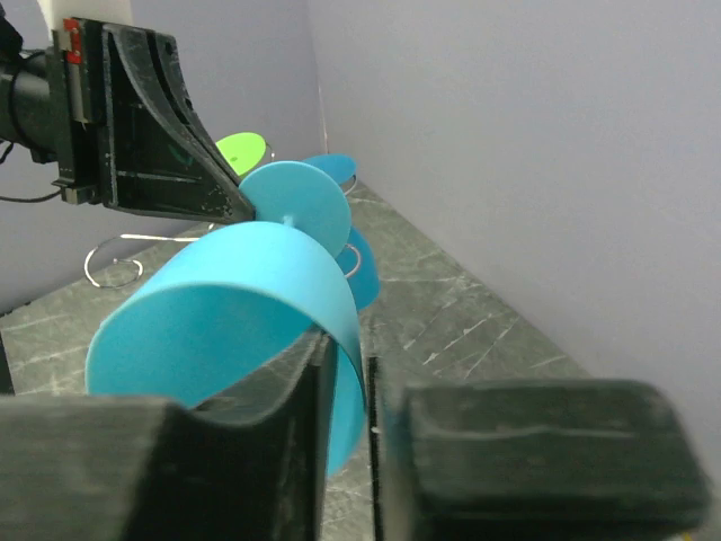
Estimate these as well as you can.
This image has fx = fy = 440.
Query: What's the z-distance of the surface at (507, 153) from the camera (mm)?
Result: 592
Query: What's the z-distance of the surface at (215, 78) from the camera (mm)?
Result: 765
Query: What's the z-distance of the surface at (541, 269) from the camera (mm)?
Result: 644
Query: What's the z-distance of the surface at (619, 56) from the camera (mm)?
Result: 417
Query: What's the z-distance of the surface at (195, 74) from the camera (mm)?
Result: 740
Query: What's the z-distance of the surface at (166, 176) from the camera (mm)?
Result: 259
